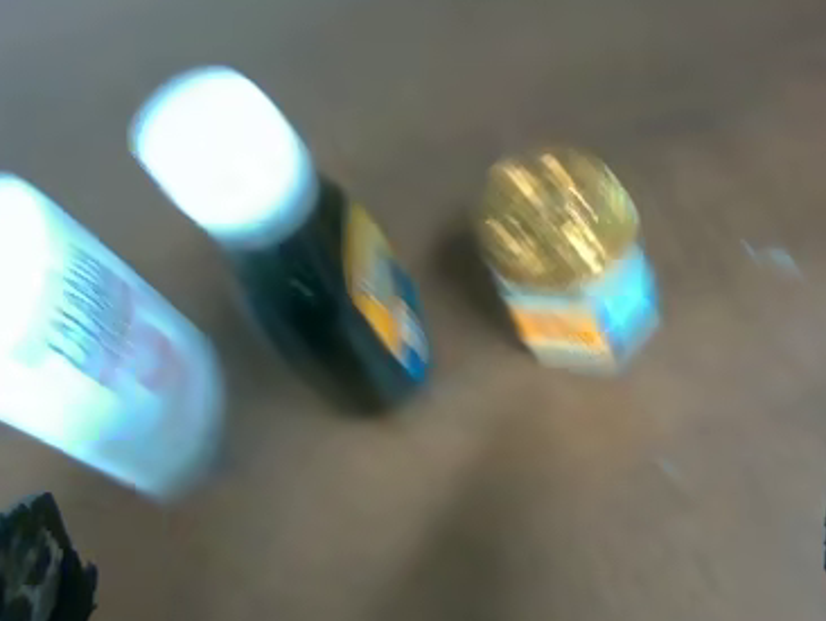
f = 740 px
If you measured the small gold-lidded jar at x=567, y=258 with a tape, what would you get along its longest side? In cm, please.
Approximately 6.6 cm.
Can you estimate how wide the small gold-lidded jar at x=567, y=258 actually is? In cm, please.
Approximately 3.9 cm.
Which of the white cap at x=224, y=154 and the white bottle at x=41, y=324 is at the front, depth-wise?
The white cap.
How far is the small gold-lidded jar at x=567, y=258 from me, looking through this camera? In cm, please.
Approximately 18.4 cm.
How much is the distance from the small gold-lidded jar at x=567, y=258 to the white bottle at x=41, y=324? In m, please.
Approximately 0.132 m.
